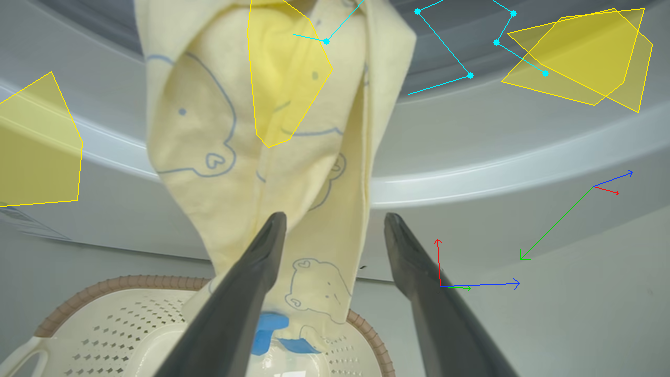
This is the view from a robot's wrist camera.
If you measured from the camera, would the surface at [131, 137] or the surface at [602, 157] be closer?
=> The surface at [602, 157].
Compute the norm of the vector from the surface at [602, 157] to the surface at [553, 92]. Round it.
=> 2 in.
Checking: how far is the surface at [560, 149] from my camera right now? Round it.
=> 6 in.
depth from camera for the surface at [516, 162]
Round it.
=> 6 in.
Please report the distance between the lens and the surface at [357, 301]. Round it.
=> 16 in.
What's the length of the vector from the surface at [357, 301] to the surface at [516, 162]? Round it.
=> 13 in.
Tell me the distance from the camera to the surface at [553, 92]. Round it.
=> 5 in.
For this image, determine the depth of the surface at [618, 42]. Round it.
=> 4 in.
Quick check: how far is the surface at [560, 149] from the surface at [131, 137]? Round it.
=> 11 in.
